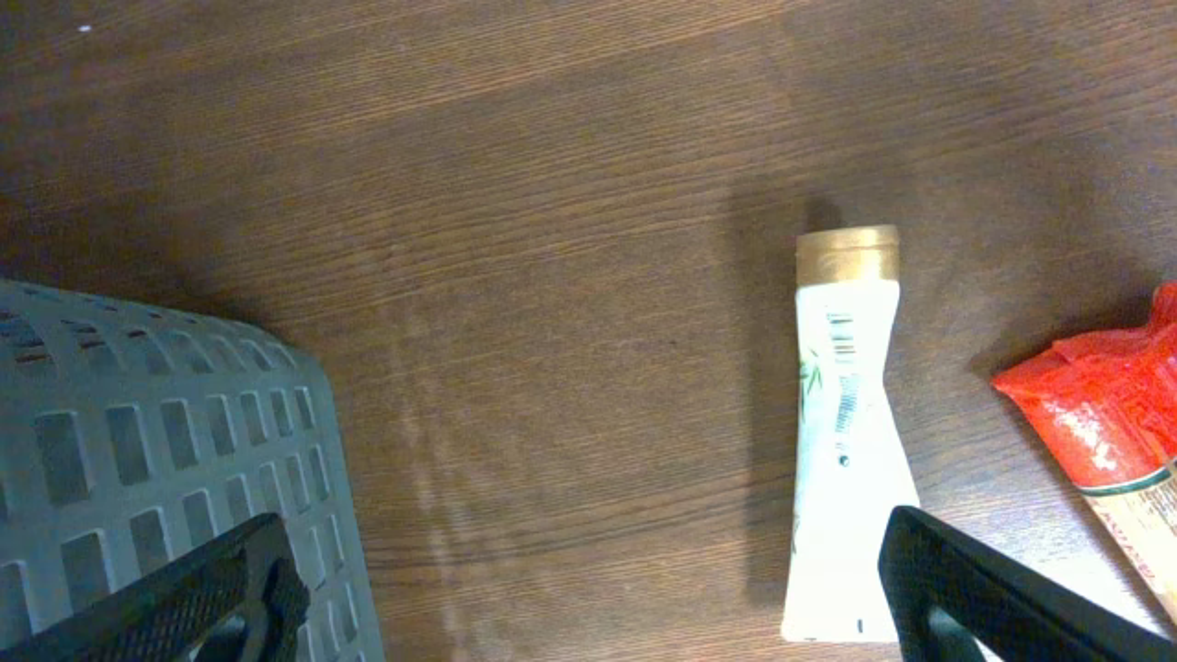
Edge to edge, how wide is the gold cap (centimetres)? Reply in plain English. Looks like 3 centimetres.
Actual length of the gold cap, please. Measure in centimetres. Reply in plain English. Around 5 centimetres, longest side.
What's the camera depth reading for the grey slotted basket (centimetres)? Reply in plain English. Maybe 21 centimetres.
